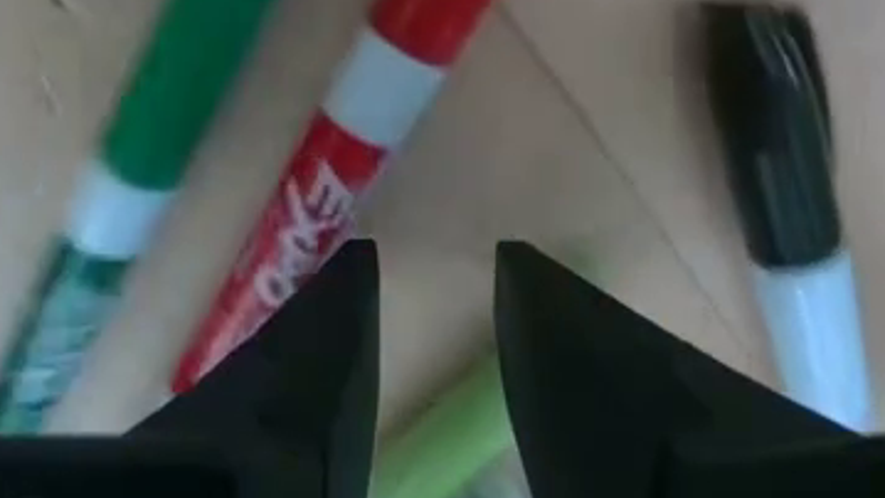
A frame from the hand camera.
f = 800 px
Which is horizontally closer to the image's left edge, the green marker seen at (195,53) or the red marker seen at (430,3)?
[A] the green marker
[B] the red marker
[A] the green marker
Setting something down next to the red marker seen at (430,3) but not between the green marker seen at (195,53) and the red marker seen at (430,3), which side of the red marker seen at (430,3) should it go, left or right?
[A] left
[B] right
[B] right
